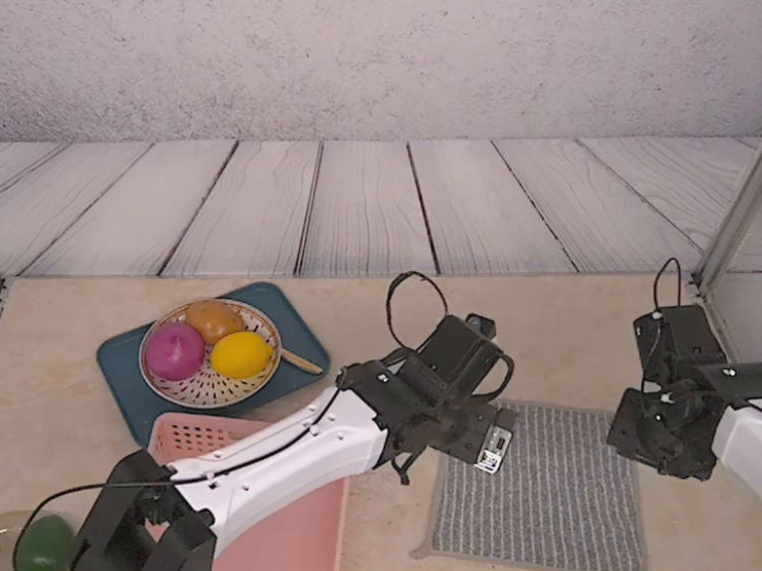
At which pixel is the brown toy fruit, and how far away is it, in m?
(215, 320), 1.110 m
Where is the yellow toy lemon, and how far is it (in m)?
(244, 354), 1.080 m
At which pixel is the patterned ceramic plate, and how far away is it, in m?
(209, 389), 1.083 m
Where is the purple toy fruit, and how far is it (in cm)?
(173, 350), 105.7 cm
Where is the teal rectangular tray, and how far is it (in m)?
(293, 334), 1.154 m
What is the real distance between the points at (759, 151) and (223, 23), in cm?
77.5
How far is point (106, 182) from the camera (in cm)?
113.6
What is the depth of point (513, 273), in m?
1.263
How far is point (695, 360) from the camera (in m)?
0.673
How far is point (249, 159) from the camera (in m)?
1.102
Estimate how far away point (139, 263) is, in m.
1.260
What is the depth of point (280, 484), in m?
0.555
